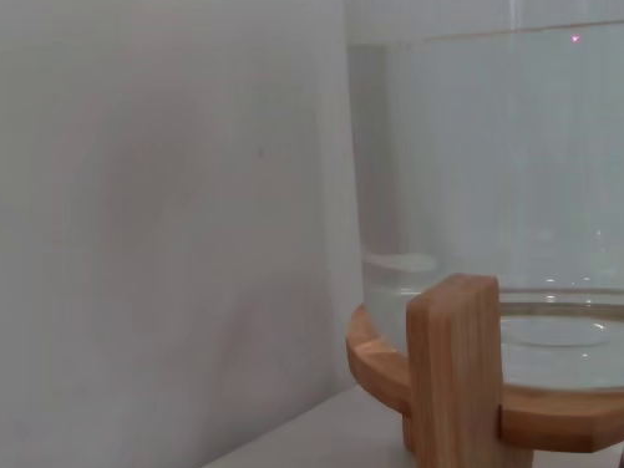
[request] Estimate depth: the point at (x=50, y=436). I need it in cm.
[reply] 35.2 cm or so.
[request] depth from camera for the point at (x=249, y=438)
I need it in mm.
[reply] 443 mm.
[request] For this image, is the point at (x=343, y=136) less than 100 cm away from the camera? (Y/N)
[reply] Y
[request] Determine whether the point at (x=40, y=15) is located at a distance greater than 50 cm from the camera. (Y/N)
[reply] N
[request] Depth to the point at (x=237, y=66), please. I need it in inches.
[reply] Looks like 15.6 in.
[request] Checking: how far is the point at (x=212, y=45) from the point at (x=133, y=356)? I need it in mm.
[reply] ~162 mm
